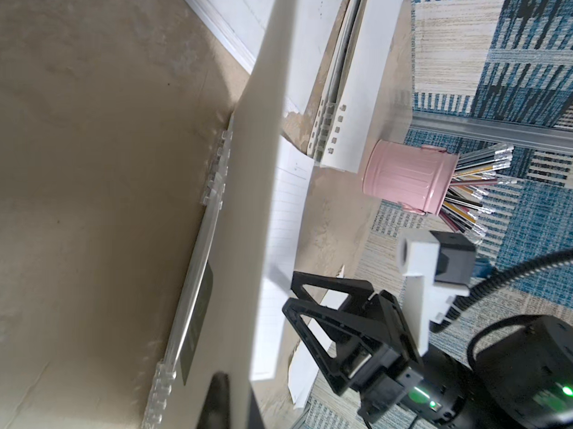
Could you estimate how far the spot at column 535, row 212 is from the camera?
74.4 cm.

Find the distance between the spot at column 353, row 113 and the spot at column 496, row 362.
24.0 cm.

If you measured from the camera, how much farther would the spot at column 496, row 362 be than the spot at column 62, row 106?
17.4 cm.

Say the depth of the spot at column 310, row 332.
28.7 cm.

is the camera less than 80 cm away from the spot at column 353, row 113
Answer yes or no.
Yes.

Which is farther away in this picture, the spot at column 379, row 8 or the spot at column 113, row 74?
The spot at column 379, row 8.

